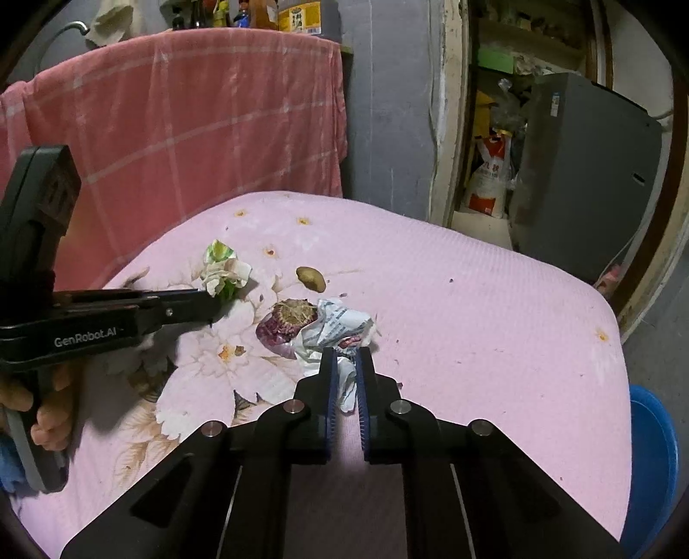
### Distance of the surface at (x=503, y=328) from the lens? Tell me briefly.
About 142 millimeters from the camera.

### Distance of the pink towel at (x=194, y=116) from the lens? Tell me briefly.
About 229 millimeters from the camera.

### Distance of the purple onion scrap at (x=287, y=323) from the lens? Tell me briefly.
About 144 millimeters from the camera.

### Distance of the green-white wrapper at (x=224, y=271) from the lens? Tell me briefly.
About 158 millimeters from the camera.

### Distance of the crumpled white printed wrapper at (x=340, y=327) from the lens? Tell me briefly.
About 131 millimeters from the camera.

